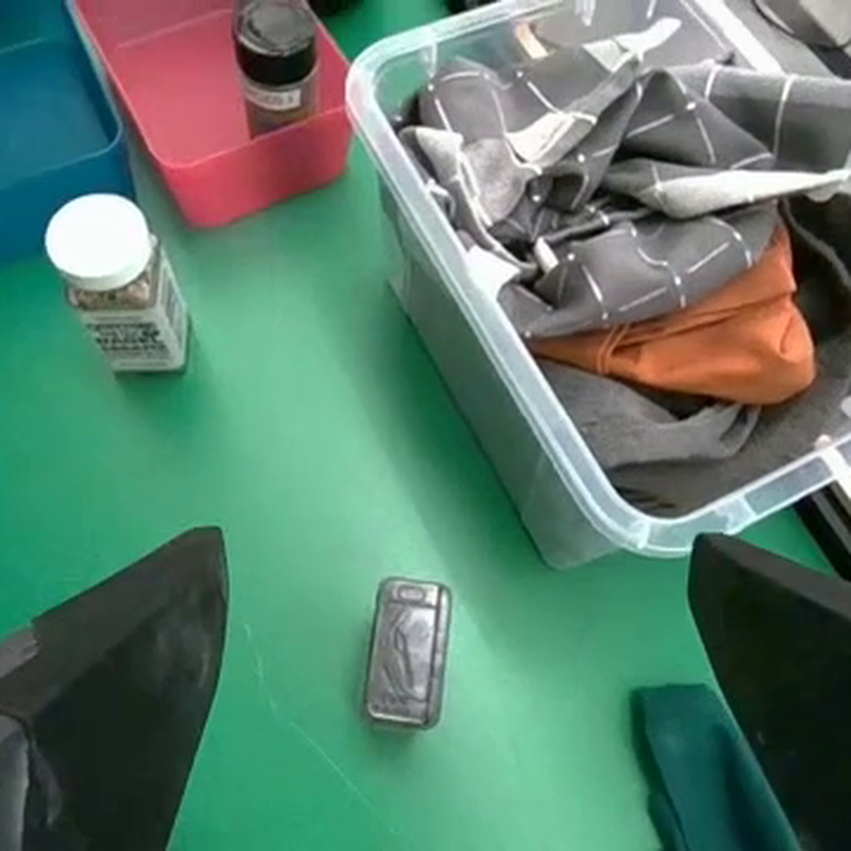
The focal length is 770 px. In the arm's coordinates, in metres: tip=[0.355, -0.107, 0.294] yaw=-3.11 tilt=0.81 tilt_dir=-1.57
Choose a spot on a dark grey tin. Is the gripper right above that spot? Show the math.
Dark grey tin: pixel (407, 651)
Where the gripper would land: (397, 711)
Error right in the image ≈ 0.004 m
Error up in the image ≈ 0.023 m
Image right, in the arm's axes = (cos(yaw), sin(yaw)) = (cos(-3.11), sin(-3.11)) = (-1.000, -0.032)
Image up, in the arm's axes = (-sin(yaw), cos(yaw)) = (0.032, -1.000)
Move = error right × image right + error up × image up = 0.004 × (-1.000, -0.032) + 0.023 × (0.032, -1.000) = (-0.003, -0.023) m
Target = tip + move = (0.355, -0.107) + (-0.003, -0.023) = (0.352, -0.130) m
Length of the move = √((-0.003)² + (-0.023)²) = 0.023 m
Lined up (within 0.02 m)? 0.023 ≥ 0.02, so no
